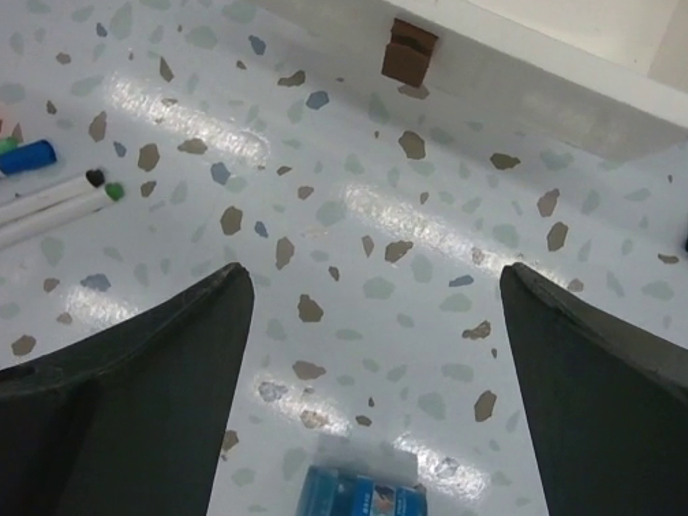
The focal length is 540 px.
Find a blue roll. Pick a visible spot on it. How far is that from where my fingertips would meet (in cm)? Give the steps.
Where the fingertips would meet: at (374, 272), depth ≈ 14.9 cm
Blue roll: at (356, 503), depth ≈ 28.9 cm
Forward = object depth - fingertip depth = 28.9 - 14.9 = 14.0 cm
Right of the fingertips ≈ -1.1 cm
Down from the fingertips ≈ 14.2 cm
Distance = √(forward² + right² + down²) = √(14.0² + (-1.1)² + 14.2²) = 20.0 cm
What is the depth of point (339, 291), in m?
0.350
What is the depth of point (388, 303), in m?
0.349
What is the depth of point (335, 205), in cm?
35.6
